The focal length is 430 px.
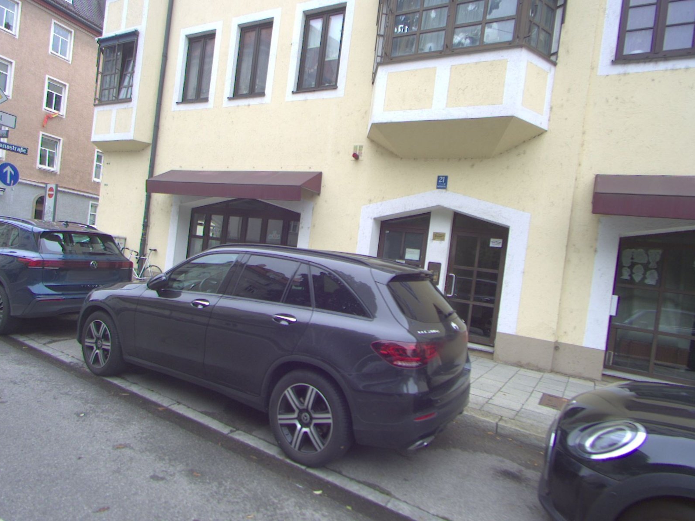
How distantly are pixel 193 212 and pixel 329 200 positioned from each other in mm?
4620

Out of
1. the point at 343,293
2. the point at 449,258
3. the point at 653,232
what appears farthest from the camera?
the point at 449,258

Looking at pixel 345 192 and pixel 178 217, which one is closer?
pixel 345 192

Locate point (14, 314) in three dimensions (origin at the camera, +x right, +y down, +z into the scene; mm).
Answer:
(-4550, 712, 5585)

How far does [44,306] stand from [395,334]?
16.9 ft

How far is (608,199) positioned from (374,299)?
16.4ft

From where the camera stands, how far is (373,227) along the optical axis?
9002mm

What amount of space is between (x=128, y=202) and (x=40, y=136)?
60.7 ft

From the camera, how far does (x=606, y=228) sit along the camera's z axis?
7.29m

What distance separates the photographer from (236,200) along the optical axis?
1128 cm

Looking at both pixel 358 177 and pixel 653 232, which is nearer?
pixel 653 232

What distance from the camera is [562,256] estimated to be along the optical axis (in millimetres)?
7465

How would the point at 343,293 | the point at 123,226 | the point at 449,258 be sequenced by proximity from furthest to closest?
the point at 123,226
the point at 449,258
the point at 343,293

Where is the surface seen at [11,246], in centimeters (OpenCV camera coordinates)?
(-476, -19, 580)

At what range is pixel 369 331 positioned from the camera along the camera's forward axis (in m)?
3.11

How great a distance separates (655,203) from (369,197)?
15.7 feet

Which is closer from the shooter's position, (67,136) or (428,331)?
(428,331)

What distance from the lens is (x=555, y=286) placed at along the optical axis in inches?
294

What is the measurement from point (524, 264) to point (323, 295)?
5.49 meters

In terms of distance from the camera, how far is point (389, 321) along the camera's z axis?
3152mm

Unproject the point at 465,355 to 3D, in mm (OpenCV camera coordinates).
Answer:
(1039, 811, 3841)

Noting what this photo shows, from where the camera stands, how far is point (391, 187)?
8868 mm

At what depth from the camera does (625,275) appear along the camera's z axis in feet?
25.6
